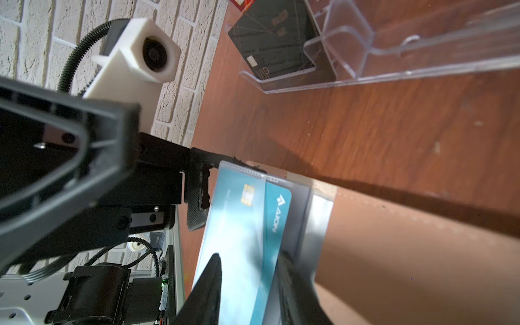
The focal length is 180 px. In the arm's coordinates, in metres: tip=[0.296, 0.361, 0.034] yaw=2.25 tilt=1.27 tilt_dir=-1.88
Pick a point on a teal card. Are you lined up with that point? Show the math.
Teal card: pixel (276, 217)
Going straight down, the gripper lands at: (262, 261)
Error right in the picture ≈ 0.014 m
Error up in the picture ≈ 0.020 m
Picture right, in the arm's axes = (cos(yaw), sin(yaw)) = (cos(2.25), sin(2.25)) = (-0.628, 0.778)
Picture up, in the arm's axes = (-sin(yaw), cos(yaw)) = (-0.778, -0.628)
Move = error right * picture right + error up * picture up = 0.014 * (-0.628, 0.778) + 0.020 * (-0.778, -0.628) = (-0.024, -0.002) m
Target = tip + move = (0.296, 0.361) + (-0.024, -0.002) = (0.272, 0.359) m
Distance to move = sqrt((-0.024)^2 + (-0.002)^2) = 0.024 m
Lined up (within 0.02 m)? 0.024 >= 0.02, so no
